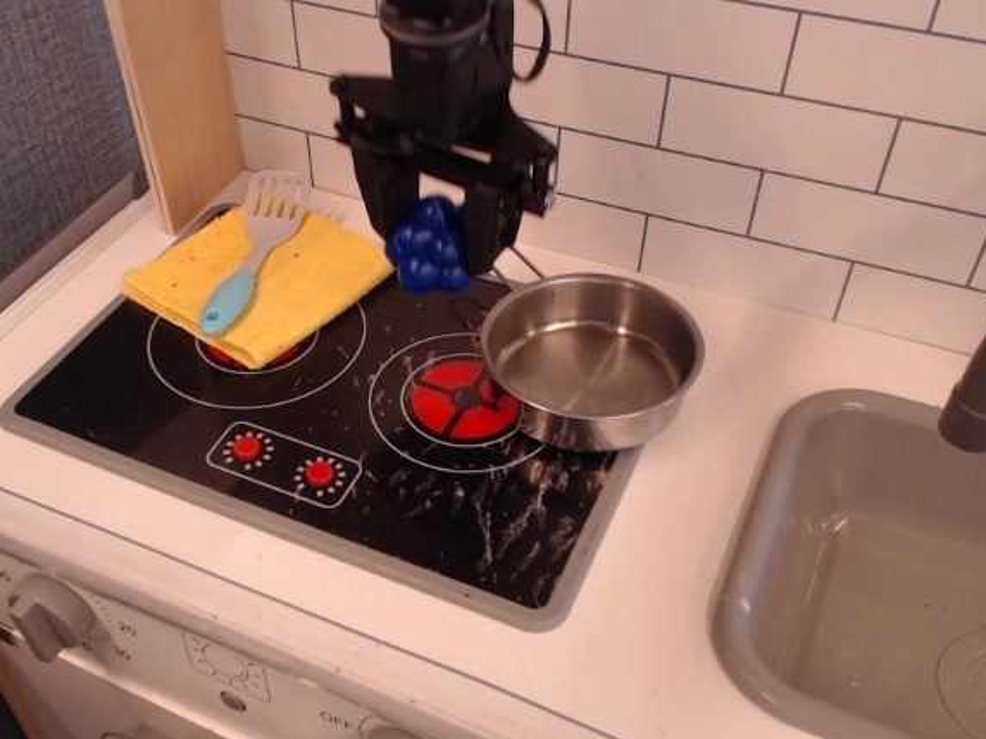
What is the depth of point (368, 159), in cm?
43.5
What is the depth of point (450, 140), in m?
0.405
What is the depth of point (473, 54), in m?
0.388
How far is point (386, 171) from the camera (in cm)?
44.2
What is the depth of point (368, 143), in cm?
43.0
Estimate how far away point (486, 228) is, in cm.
42.3
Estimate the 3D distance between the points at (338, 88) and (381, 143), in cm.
2.8
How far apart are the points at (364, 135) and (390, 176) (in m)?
0.022
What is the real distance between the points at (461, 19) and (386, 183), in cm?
9.2
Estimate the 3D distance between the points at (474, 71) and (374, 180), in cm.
6.9
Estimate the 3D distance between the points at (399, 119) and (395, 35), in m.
0.045
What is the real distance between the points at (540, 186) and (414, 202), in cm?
8.3
